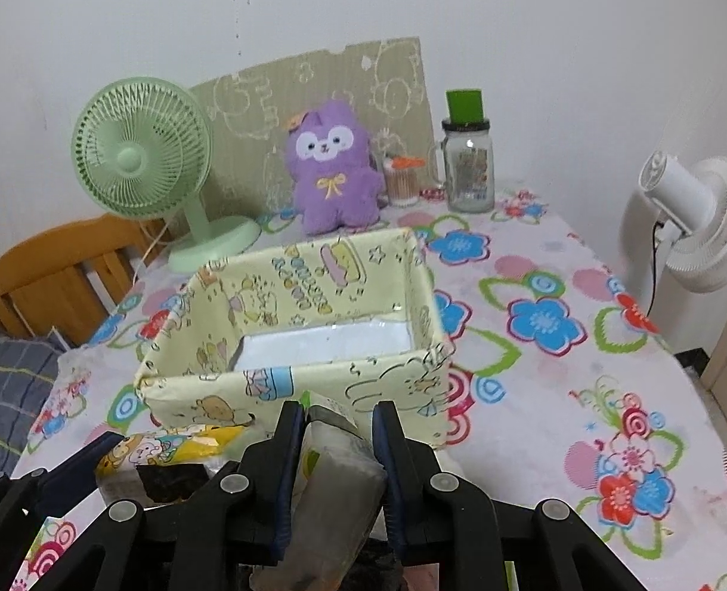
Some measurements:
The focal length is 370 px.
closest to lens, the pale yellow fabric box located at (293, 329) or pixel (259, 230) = the pale yellow fabric box located at (293, 329)
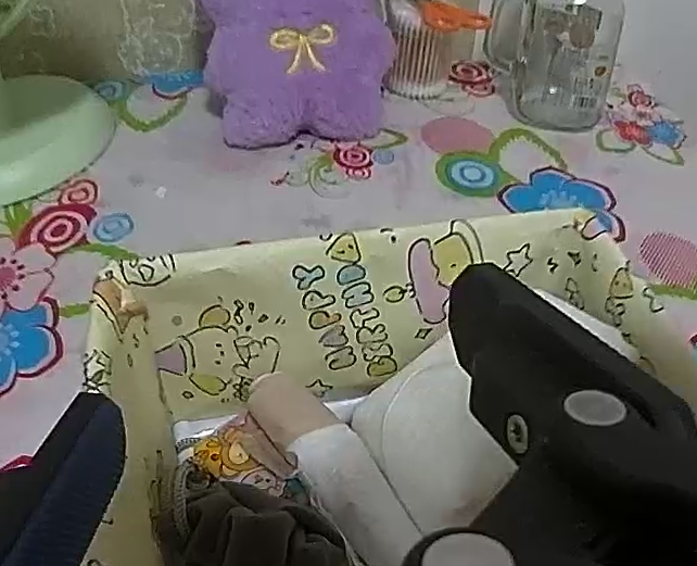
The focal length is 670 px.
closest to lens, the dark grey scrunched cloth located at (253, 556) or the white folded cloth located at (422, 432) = the dark grey scrunched cloth
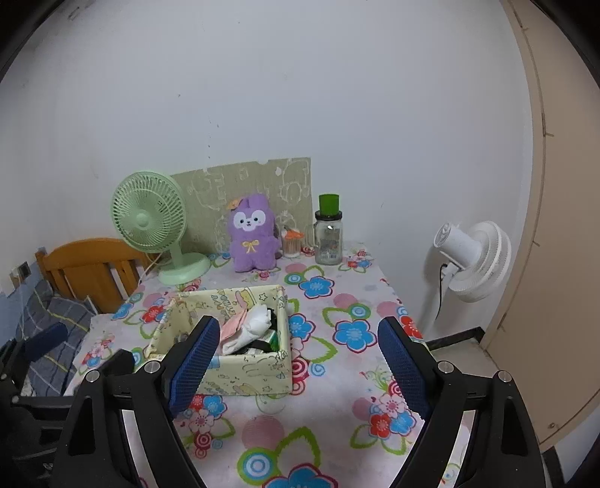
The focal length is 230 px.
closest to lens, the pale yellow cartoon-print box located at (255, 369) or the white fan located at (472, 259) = the pale yellow cartoon-print box
